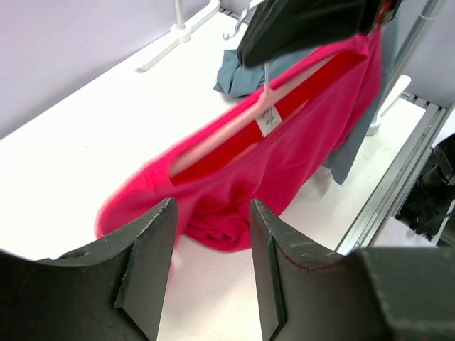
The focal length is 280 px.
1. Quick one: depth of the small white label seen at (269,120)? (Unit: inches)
Looks like 9.3 inches.
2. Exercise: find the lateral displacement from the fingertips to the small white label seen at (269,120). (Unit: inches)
My estimate is 1.7 inches right.
